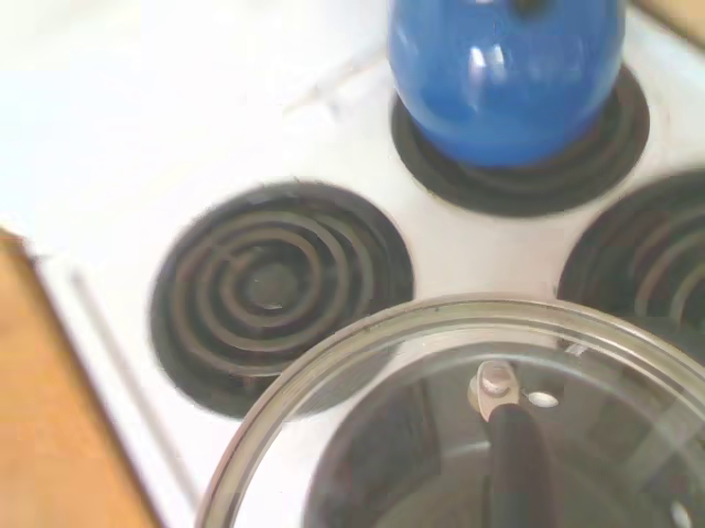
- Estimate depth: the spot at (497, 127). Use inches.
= 16.6
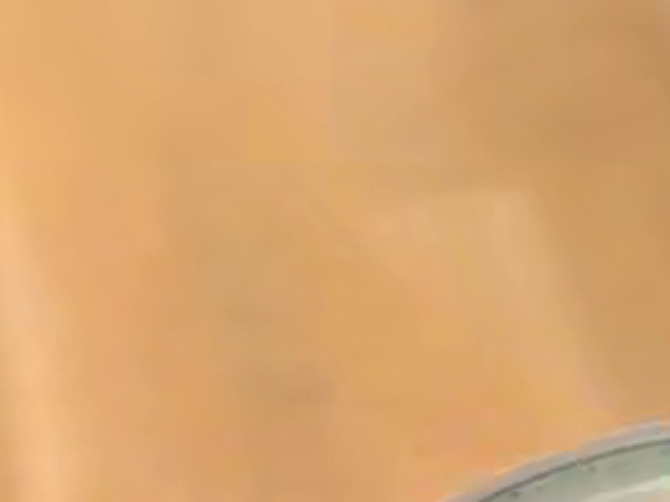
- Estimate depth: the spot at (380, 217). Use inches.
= 17.5
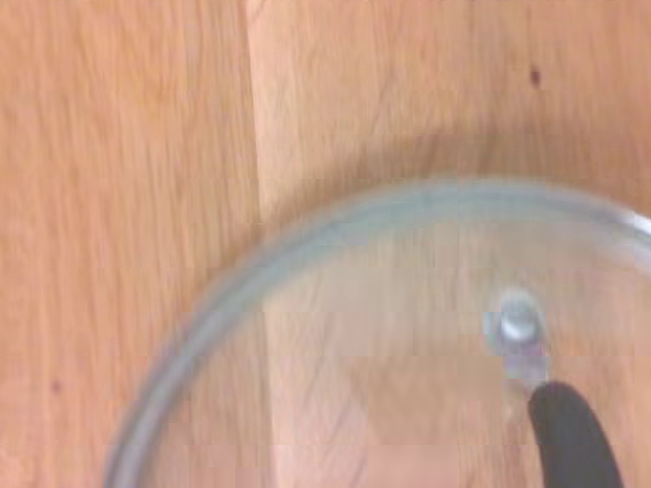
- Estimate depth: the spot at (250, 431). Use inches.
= 7.6
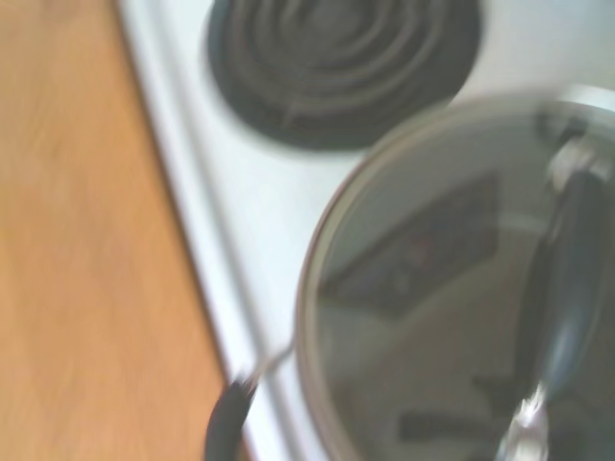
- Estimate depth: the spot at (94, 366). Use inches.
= 12.7
